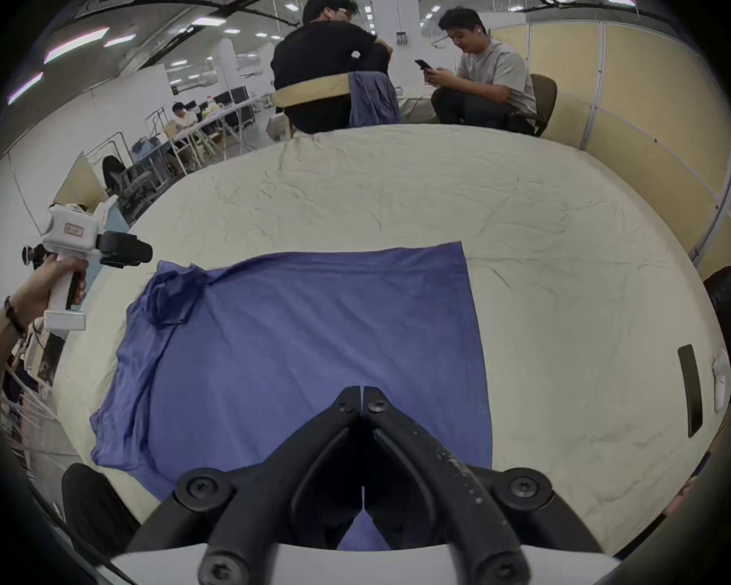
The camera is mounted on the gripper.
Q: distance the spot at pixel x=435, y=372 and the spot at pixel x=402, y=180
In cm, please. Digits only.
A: 36.9
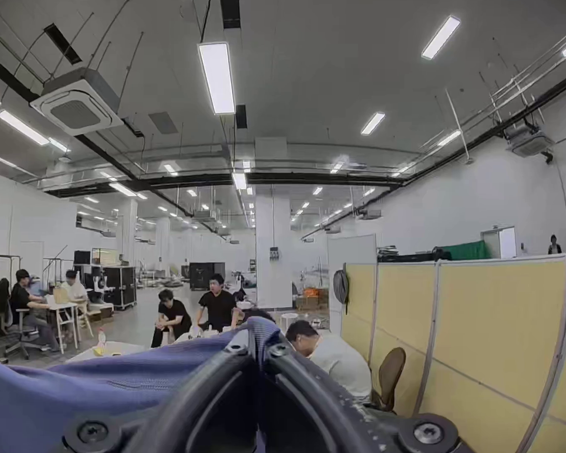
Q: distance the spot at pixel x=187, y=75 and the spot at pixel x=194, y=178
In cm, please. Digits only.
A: 278.1
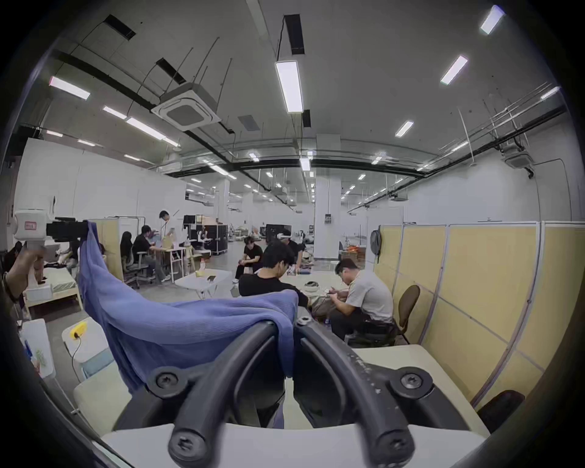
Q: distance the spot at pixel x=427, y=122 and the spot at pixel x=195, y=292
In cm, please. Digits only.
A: 856.9
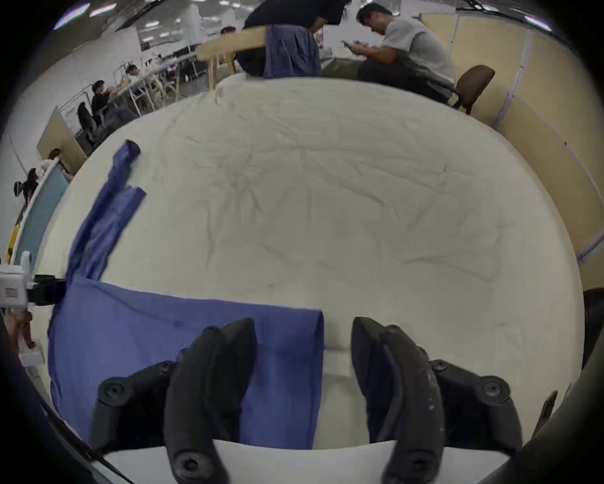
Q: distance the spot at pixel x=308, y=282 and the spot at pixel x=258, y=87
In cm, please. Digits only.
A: 58.1
